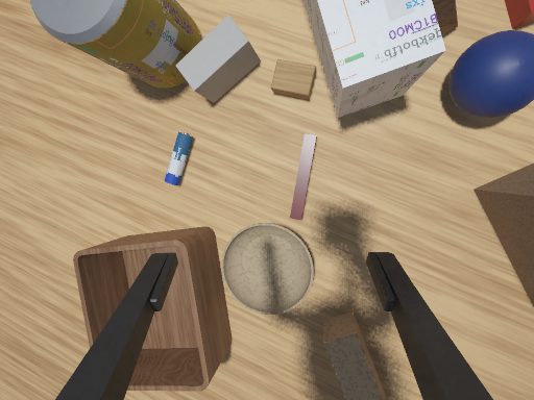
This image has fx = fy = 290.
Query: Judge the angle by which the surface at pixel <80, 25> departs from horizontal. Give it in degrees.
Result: 0
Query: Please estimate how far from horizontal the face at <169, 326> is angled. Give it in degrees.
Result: 0
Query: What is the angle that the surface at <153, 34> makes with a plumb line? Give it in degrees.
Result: 0
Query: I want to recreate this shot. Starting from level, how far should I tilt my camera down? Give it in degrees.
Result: 77
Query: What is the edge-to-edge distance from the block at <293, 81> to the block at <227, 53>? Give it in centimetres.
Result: 1.8
